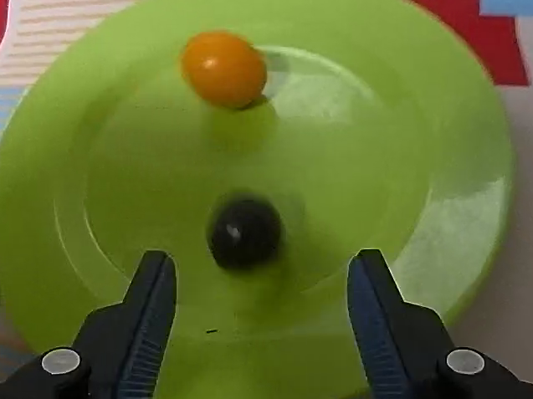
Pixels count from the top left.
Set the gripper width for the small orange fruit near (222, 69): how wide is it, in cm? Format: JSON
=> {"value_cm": 3.8}
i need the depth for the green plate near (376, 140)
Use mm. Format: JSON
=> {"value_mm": 206}
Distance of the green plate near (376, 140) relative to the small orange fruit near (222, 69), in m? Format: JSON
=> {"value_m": 0.070}
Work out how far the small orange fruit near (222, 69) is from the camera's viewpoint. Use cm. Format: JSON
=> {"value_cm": 21.4}
